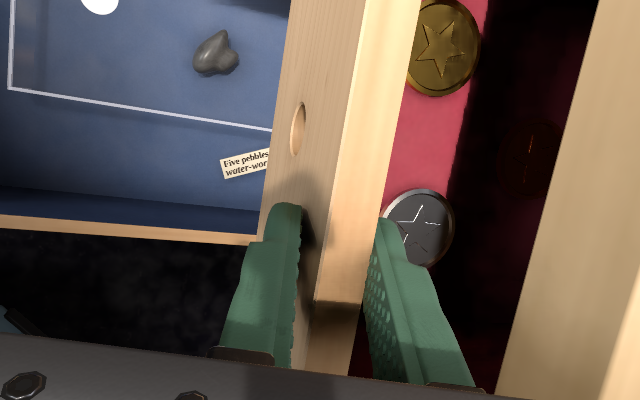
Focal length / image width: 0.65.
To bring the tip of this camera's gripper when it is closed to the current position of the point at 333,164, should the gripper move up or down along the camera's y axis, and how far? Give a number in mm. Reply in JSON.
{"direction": "up", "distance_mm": 23}

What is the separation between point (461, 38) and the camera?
0.747ft

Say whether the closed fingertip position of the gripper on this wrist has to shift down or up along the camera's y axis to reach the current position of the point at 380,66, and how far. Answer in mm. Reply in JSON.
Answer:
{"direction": "up", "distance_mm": 50}

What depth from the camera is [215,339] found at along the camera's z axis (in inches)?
43.24

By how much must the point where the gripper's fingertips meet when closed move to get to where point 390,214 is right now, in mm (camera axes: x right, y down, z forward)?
(36, -4, 86)

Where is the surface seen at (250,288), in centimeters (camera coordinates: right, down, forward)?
(-1.6, 2.1, 9.9)

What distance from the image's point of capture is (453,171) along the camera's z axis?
0.248 meters

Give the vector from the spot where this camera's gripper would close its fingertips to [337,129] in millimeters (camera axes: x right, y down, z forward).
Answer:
(2, -33, -26)

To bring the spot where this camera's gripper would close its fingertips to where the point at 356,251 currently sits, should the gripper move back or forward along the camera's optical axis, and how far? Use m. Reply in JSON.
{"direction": "back", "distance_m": 0.022}

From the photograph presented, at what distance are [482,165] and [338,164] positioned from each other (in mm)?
160

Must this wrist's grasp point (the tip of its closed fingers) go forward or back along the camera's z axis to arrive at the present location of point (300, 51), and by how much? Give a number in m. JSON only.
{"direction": "forward", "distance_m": 0.029}

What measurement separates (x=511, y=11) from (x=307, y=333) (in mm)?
212

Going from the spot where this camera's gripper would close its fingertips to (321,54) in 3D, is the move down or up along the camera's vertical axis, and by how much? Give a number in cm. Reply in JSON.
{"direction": "up", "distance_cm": 6.4}

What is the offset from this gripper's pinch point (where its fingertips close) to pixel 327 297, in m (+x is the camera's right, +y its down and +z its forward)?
(-0.001, 0.018, -0.021)

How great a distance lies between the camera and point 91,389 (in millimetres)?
55

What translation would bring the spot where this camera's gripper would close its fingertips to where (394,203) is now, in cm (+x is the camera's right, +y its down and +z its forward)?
(3.8, -1.0, 8.4)

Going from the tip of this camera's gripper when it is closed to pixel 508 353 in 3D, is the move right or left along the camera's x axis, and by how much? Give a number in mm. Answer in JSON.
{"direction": "right", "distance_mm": 64}

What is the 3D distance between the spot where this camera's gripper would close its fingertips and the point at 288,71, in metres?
0.089

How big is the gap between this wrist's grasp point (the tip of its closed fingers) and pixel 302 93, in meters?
0.059

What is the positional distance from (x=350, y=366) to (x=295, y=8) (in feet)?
0.561
